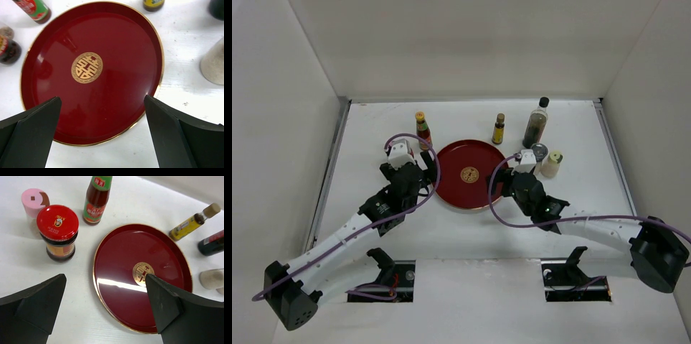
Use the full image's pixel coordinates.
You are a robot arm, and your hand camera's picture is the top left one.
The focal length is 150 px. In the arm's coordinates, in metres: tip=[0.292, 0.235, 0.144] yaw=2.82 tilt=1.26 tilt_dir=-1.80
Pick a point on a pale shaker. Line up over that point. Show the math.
Pale shaker: at (214, 62)
Going straight down, the gripper lands at: (124, 114)
Gap right in the picture ≈ 0.139 m
Gap up in the picture ≈ 0.060 m
Picture right, in the arm's axes = (cos(yaw), sin(yaw)) = (cos(2.82), sin(2.82)) = (-0.949, 0.316)
Picture up, in the arm's axes = (-sin(yaw), cos(yaw)) = (-0.316, -0.949)
Move = gap right * picture right + gap up * picture up = 0.139 * (-0.949, 0.316) + 0.060 * (-0.316, -0.949) = (-0.151, -0.013) m
Target = tip + move = (0.292, 0.235) + (-0.151, -0.013) = (0.141, 0.222) m
Length of the move = sqrt((-0.151)^2 + (-0.013)^2) = 0.152 m
Lined up before the move (within 0.02 m)? 0.152 >= 0.02, so no
